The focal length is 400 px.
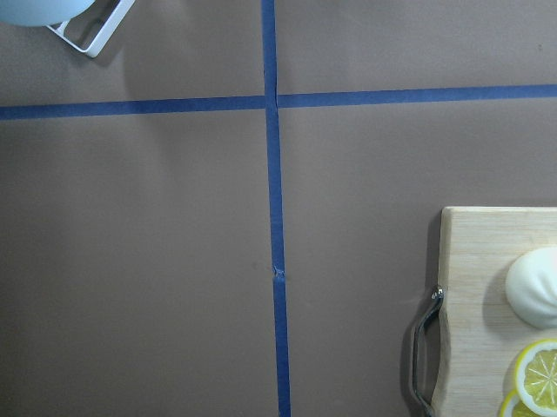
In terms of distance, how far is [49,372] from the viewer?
1.083ft

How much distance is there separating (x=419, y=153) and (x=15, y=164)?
315 mm

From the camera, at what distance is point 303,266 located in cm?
32.2

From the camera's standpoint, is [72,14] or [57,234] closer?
[72,14]

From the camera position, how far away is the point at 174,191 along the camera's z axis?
0.317 m

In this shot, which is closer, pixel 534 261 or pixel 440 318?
pixel 534 261

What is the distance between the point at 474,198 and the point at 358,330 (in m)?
0.139

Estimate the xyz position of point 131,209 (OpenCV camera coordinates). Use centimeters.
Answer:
(-11.5, -0.1, 31.8)

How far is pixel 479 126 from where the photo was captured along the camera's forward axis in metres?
0.311

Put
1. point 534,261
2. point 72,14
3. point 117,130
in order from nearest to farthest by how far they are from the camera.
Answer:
point 72,14 → point 534,261 → point 117,130

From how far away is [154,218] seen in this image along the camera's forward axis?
0.319 m

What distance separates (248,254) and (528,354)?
0.750 feet

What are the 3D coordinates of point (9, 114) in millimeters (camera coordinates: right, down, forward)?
(-208, -75, 311)

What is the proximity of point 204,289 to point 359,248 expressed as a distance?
128 millimetres

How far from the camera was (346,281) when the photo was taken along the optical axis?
323mm

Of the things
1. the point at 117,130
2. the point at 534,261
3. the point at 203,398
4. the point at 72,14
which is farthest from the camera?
the point at 203,398

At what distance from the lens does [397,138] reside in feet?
1.025

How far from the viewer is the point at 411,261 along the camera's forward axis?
32.1 centimetres

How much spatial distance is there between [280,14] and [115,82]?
0.136 meters

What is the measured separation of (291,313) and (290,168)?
0.116 meters

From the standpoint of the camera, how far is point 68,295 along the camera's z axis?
1.064 ft

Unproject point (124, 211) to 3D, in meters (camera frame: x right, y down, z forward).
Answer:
(-0.122, 0.000, 0.318)

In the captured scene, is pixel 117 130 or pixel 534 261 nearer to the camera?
pixel 534 261
